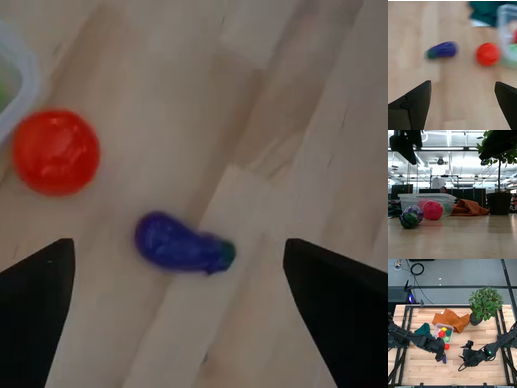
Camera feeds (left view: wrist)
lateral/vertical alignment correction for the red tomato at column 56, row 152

6.5 cm left; 1.1 cm up

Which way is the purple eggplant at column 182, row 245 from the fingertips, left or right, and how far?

1.1 cm right

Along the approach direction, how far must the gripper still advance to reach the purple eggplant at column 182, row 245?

About 10.6 cm

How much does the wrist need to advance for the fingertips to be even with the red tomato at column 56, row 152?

About 10.3 cm

